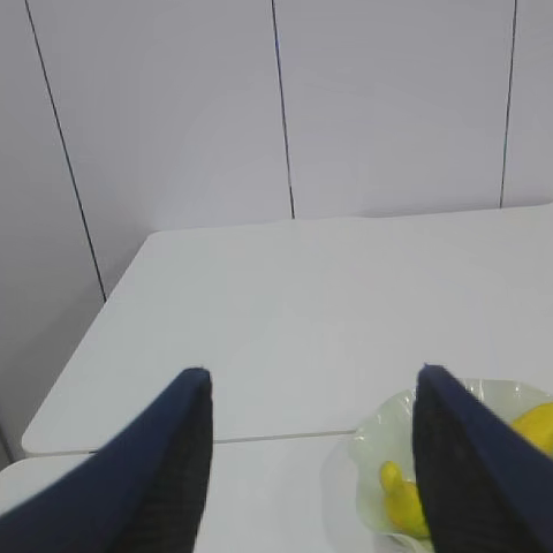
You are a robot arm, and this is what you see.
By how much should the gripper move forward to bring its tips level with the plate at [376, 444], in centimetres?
It's 29.6 centimetres.
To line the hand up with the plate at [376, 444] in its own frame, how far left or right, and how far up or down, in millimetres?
You'd move 59 millimetres right and 247 millimetres down.
